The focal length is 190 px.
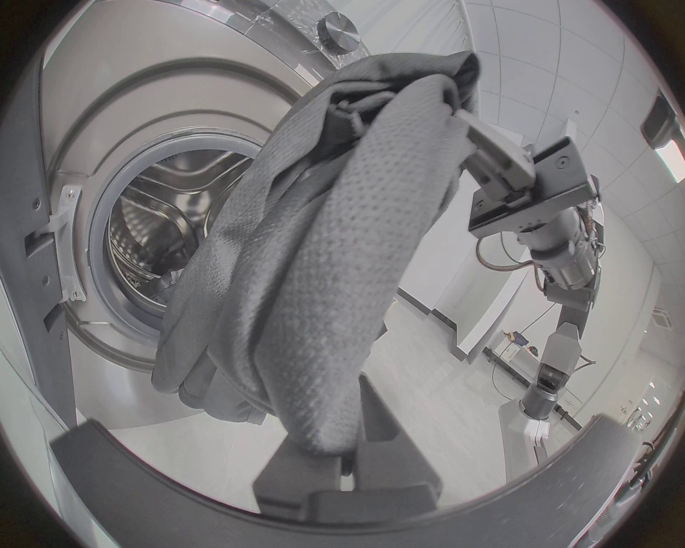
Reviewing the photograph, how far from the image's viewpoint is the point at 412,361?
45.06 inches

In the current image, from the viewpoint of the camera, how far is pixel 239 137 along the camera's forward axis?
0.509ft

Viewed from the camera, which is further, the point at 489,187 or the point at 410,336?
the point at 410,336

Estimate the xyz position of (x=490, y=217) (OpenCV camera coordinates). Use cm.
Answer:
(11.9, -4.4, 12.0)

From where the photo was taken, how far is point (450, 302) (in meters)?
2.313

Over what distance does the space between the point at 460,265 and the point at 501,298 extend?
89.8 centimetres

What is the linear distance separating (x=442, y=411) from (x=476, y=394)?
578 millimetres

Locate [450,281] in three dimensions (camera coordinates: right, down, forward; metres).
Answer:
(1.418, 0.106, 2.209)

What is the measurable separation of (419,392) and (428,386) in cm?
12.5

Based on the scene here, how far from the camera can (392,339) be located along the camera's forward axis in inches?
50.87

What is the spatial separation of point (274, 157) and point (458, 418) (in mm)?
1318

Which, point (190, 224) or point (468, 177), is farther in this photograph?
point (468, 177)

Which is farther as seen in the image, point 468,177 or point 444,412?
point 468,177

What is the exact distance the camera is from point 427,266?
2330mm

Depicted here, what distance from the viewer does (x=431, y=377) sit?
1.051 metres

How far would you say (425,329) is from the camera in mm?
1812

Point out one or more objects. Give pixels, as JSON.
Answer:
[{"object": "drum", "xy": [153, 236]}]

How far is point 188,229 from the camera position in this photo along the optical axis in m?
0.384
